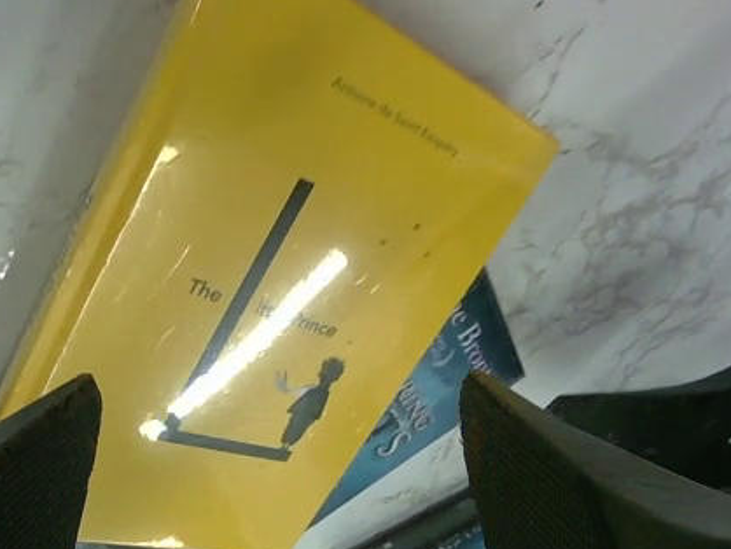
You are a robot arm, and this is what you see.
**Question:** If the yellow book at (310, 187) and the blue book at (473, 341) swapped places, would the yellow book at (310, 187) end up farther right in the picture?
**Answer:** yes

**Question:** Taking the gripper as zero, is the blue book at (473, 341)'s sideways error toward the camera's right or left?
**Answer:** right

